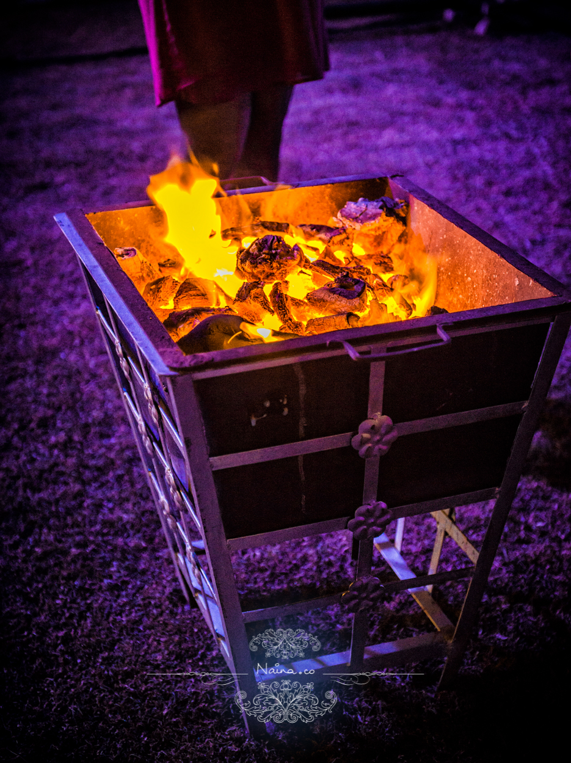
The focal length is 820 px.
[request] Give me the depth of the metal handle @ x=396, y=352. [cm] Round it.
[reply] 100 cm.
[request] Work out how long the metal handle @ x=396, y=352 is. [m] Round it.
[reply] 0.15 m.
